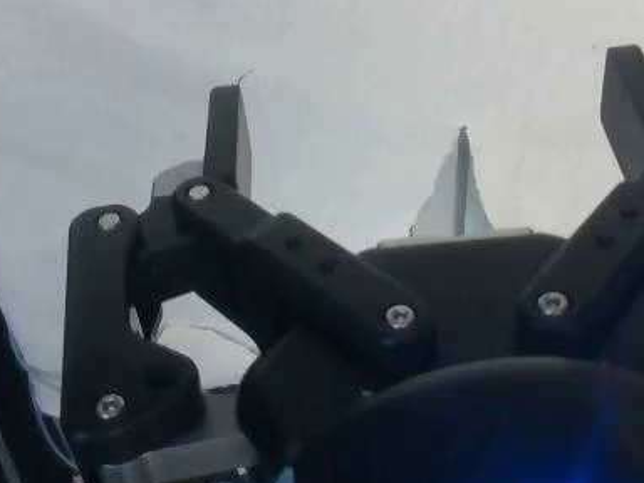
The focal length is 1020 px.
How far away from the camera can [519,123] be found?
702 millimetres

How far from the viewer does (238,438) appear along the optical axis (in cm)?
14.6

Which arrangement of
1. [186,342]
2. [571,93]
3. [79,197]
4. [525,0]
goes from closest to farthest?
[525,0]
[571,93]
[79,197]
[186,342]

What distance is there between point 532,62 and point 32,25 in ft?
1.051

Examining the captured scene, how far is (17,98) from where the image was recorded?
2.253 feet

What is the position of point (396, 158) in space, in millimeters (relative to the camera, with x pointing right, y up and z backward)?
(53, 59, -726)

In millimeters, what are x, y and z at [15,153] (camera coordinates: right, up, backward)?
(-219, 63, -725)

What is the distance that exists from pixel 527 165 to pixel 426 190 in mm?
74

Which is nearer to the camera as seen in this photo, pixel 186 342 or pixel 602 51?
pixel 602 51

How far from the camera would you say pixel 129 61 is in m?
0.663

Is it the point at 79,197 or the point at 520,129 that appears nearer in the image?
the point at 520,129

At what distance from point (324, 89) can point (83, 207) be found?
0.708 ft

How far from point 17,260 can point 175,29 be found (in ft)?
0.891

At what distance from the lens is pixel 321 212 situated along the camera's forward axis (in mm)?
767

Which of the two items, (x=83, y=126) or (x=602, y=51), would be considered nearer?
(x=602, y=51)

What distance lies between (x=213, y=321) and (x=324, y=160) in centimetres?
21.3

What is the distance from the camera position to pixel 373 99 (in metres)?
0.685

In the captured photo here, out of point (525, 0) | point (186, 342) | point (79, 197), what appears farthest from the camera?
point (186, 342)

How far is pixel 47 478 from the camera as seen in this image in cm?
111.1

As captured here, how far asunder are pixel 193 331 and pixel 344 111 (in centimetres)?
28.0

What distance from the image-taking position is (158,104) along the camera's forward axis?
690 mm

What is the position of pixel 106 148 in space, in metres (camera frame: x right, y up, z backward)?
(-0.153, 0.066, -0.721)

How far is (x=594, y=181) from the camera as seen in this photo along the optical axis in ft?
2.442
